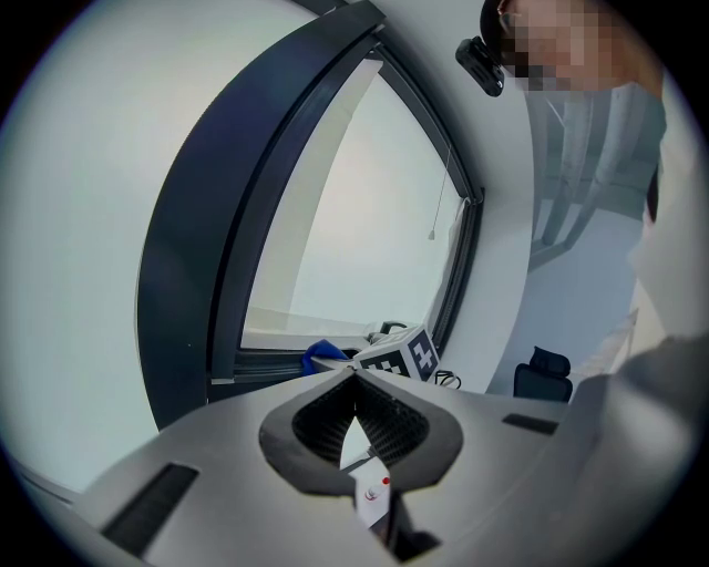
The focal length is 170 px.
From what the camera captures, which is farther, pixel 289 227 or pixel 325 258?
pixel 325 258

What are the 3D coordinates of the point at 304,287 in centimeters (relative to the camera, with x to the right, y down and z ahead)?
(-10.0, 0.5, 32.0)

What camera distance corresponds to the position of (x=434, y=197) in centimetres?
55.4

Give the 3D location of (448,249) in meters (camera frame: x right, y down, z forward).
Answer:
(0.431, -0.162, 0.708)

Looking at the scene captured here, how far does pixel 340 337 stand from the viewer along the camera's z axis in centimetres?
40.7

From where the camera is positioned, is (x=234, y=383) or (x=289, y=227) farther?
(x=289, y=227)

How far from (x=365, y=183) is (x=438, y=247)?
0.45m

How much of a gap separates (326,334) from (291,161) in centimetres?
34.6

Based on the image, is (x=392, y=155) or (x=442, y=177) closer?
(x=392, y=155)

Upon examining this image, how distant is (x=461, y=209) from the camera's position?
0.70 meters

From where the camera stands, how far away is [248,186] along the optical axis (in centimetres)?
15.2

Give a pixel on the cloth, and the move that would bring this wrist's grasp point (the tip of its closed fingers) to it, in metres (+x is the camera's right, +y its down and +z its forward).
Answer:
(326, 354), offset (-0.056, 0.064, 0.156)

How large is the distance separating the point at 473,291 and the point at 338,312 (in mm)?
670

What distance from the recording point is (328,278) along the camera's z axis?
35.3cm

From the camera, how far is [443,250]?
690 mm

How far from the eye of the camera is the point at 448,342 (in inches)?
28.74

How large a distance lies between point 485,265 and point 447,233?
24.8 cm

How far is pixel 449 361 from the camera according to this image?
2.304ft
